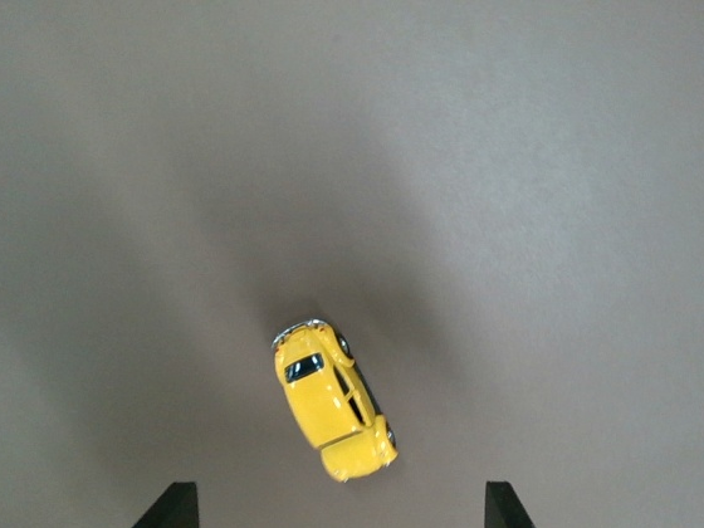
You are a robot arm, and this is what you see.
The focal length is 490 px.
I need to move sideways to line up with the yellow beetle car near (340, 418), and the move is 10 mm left.
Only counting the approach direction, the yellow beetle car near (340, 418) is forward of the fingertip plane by 122 mm.
